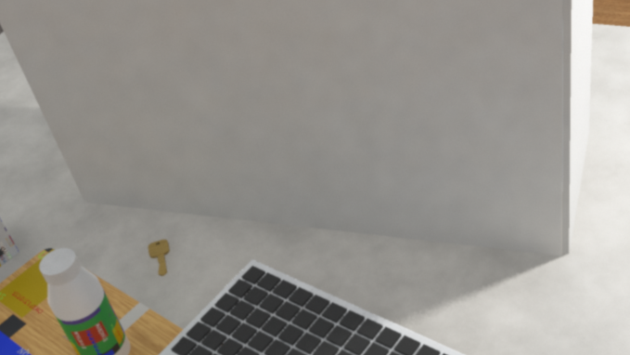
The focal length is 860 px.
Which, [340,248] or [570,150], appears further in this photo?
[340,248]

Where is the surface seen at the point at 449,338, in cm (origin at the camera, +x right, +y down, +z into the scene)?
(11.4, 13.7, 72.9)

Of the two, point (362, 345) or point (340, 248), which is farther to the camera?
point (340, 248)

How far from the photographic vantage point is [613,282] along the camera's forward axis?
2.432ft

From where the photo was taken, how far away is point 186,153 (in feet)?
2.80

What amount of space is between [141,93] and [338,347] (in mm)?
301

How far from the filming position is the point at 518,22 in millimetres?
632

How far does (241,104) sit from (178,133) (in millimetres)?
88

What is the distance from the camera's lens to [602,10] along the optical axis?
2.71 m

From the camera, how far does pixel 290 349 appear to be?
2.406ft

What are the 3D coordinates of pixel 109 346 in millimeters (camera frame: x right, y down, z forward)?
(-179, 146, 756)

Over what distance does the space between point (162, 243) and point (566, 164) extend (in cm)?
41.0

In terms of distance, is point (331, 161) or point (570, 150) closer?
point (570, 150)

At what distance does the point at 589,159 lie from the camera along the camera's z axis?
865 millimetres

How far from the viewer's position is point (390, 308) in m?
0.77

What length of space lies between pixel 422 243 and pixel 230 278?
18.7 centimetres

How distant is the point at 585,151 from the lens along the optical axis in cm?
87.5
